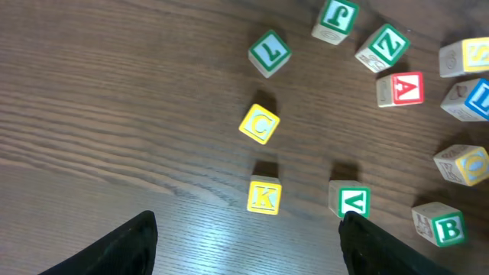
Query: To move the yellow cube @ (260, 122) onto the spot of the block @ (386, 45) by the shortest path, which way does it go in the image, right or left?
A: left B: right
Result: B
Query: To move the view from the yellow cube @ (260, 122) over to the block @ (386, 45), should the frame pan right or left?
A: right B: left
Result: A
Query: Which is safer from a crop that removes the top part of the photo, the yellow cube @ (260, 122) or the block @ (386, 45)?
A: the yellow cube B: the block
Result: A
